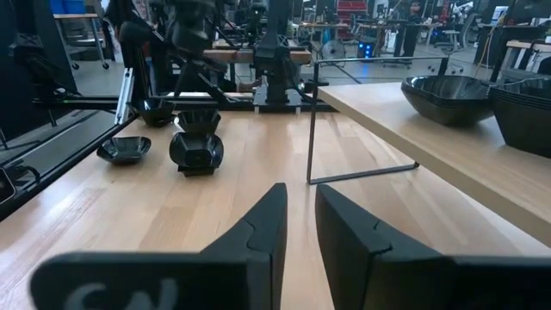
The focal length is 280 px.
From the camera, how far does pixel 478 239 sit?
0.354 m

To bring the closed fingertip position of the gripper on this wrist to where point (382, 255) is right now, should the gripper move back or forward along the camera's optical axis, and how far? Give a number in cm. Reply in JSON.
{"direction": "back", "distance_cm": 5.1}

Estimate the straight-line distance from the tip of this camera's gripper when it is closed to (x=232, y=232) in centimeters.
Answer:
4.7

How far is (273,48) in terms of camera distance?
27.05 inches

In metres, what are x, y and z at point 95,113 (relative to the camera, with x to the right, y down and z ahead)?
(-0.539, -0.120, 0.836)

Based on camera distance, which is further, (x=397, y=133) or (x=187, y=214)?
(x=187, y=214)

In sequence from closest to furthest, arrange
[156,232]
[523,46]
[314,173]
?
[156,232]
[314,173]
[523,46]

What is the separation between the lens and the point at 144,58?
78.6 cm

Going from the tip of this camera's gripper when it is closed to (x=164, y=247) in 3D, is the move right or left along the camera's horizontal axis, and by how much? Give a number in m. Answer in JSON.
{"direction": "left", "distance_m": 0.145}

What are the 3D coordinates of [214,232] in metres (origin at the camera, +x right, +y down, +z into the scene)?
(-0.079, 0.103, 0.363)

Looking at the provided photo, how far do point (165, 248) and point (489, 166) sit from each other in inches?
12.98

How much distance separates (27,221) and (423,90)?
0.507 metres

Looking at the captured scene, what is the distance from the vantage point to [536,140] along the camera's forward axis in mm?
208

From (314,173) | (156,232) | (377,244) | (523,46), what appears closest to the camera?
(377,244)

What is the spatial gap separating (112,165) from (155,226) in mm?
221

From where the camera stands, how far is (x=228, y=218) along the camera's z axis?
0.390 m

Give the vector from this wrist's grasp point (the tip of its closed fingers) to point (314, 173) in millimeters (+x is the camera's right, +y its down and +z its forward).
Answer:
(57, 17, 388)

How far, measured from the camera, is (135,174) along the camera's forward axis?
0.492 metres

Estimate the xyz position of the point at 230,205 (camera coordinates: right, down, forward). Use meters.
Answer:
(-0.068, 0.077, 0.417)

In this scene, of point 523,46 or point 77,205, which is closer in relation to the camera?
point 77,205

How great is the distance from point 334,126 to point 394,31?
3.896 m

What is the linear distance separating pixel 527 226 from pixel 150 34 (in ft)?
2.764

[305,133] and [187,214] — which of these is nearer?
[187,214]

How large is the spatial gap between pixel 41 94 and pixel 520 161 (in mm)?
1144

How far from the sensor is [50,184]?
0.465 metres

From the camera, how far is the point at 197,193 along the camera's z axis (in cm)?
44.4

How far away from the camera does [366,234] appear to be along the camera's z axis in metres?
0.068
